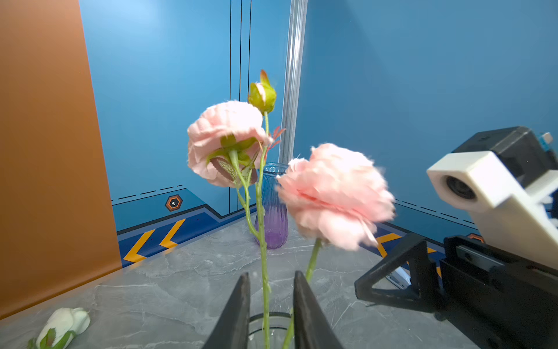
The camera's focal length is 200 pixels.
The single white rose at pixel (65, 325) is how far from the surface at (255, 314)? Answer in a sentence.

A string stretched from the surface at (255, 314) to the single white rose at pixel (65, 325) would measure 309 millimetres.

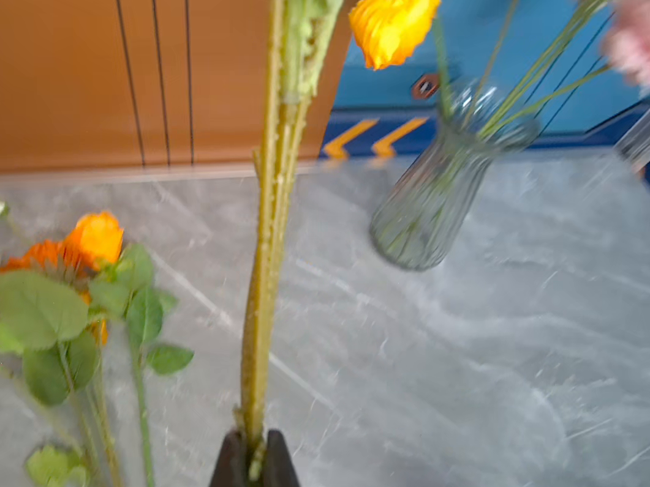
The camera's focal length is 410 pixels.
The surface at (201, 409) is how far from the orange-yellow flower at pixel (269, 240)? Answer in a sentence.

A string stretched from the orange-yellow flower at pixel (269, 240) to the surface at (201, 409) would measure 392 millimetres.

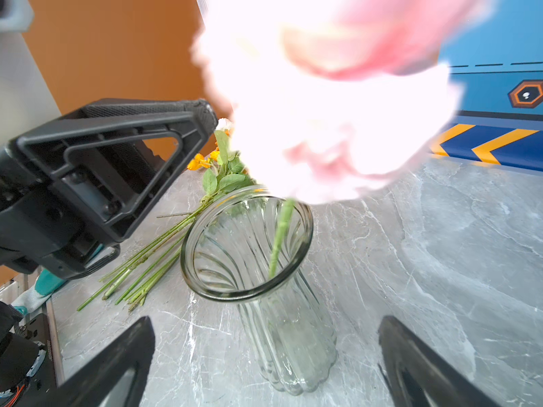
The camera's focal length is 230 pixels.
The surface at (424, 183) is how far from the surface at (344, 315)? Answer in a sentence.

A string stretched from the surface at (344, 315) to the surface at (424, 183) would measure 302 millimetres.

